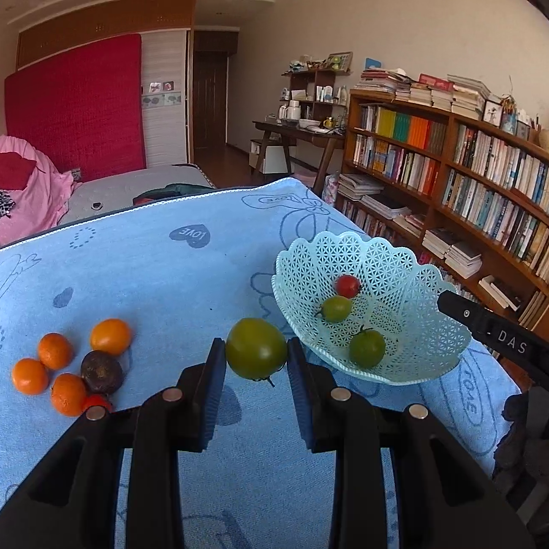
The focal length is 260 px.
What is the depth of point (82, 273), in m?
0.310
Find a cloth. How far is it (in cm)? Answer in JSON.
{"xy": [257, 490], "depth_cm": 14.4}
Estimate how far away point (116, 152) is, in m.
2.348
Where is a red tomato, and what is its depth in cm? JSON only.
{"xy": [346, 284], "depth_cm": 28.4}
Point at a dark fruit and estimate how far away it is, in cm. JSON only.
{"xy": [100, 370], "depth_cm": 18.8}
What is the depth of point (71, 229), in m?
0.410
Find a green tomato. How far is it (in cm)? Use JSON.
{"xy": [255, 346], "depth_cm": 11.1}
